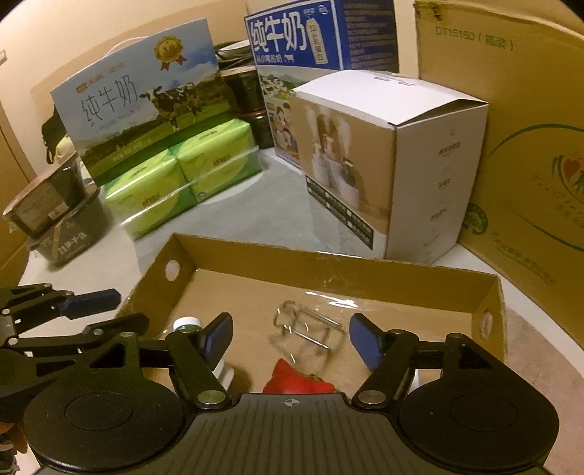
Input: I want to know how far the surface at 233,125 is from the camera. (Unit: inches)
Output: 16.0 inches
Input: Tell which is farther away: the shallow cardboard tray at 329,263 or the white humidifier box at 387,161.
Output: the shallow cardboard tray
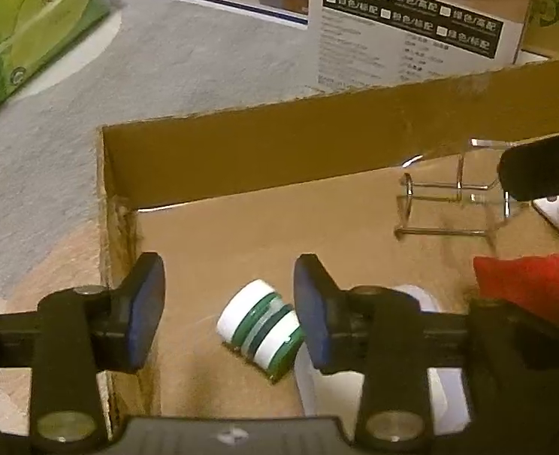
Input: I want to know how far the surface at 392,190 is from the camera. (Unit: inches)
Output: 12.0 inches
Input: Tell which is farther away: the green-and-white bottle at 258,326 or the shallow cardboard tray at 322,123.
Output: the shallow cardboard tray
